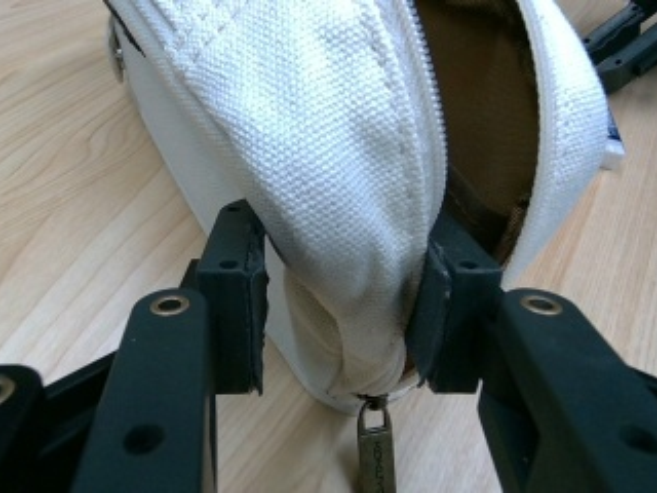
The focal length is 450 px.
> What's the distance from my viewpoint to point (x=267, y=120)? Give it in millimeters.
Somewhere near 73 millimeters.
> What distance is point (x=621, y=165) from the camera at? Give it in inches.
I'd estimate 9.3 inches.
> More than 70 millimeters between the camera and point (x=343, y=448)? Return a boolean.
true
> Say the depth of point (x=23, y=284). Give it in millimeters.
Depth: 146 millimeters.
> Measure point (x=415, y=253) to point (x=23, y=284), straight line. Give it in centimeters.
Somewhere around 13.5 centimeters.
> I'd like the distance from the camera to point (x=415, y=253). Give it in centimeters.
Roughly 8.8 centimeters from the viewpoint.
